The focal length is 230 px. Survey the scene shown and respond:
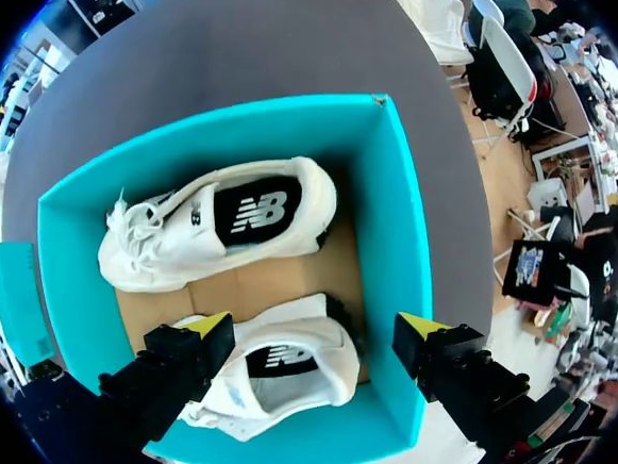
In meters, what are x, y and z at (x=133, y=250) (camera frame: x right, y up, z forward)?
(-0.162, -0.017, 0.160)

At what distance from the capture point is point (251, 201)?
0.691ft

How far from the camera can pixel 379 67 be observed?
0.276 m

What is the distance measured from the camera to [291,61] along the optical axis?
26.8 cm

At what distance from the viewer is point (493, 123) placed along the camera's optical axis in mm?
1062

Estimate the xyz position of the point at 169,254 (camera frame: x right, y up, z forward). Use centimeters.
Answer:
(-11.3, -1.9, 15.7)

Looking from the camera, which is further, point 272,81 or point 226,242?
point 272,81

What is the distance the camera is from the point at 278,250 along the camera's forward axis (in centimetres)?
16.3

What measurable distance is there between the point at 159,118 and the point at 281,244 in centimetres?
29.2

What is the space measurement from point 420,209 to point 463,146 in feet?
0.880

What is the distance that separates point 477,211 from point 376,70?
271 millimetres

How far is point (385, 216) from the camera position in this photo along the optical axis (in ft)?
0.545

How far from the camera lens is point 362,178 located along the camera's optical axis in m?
0.206

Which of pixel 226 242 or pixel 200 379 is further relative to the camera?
pixel 226 242

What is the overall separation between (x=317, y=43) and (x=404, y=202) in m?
0.325

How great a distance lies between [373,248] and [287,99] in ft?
0.486

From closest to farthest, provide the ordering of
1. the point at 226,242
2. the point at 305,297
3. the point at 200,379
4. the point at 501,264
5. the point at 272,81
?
the point at 200,379
the point at 226,242
the point at 305,297
the point at 272,81
the point at 501,264

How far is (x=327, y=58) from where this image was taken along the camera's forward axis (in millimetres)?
271

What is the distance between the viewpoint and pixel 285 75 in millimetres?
266

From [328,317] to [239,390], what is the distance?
0.358 feet

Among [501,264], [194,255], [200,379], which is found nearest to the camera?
[200,379]

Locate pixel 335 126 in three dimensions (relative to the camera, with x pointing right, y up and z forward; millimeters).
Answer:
(19, 79, 154)

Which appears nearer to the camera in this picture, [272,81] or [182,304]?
[182,304]
